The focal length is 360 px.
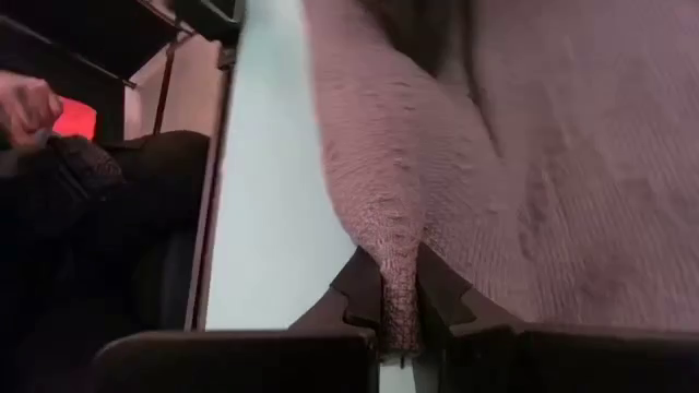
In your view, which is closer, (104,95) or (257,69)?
(257,69)

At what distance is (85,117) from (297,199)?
2.222 metres

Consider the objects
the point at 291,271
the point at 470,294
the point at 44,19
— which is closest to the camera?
the point at 470,294

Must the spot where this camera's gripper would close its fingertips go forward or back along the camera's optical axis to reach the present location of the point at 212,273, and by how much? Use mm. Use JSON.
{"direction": "forward", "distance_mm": 98}

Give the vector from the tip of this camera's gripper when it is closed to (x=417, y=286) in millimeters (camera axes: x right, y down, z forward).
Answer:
(5, 2, -29)

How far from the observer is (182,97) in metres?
1.851

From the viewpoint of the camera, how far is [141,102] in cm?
204.1

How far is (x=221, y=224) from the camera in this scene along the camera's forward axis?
21.6 cm

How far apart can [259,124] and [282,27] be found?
7.4 centimetres

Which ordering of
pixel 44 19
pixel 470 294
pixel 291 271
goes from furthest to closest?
1. pixel 44 19
2. pixel 291 271
3. pixel 470 294

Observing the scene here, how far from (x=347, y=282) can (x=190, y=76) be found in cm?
210.1

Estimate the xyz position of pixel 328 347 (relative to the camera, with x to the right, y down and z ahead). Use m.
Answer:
(-0.002, 0.015, 0.034)

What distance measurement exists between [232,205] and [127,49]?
233.5 cm

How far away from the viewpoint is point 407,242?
9.6 centimetres

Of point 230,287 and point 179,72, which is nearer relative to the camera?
point 230,287

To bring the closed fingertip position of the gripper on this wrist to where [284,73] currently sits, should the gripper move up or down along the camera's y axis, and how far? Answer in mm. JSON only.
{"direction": "up", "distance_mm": 99}

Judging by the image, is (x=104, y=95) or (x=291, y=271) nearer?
(x=291, y=271)

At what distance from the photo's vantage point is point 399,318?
80mm

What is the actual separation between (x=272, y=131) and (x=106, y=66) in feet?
7.889

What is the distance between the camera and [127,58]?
205.4 cm

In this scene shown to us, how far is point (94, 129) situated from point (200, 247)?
218.9cm

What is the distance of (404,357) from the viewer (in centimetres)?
8.4

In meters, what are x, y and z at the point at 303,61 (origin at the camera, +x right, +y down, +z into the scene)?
(-0.030, -0.086, 0.223)

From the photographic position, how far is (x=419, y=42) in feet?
0.588

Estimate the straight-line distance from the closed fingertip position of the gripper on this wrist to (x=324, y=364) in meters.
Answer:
0.076

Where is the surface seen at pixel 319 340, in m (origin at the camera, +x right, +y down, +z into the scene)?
(-0.003, 0.014, 0.035)

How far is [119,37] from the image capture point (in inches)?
76.98
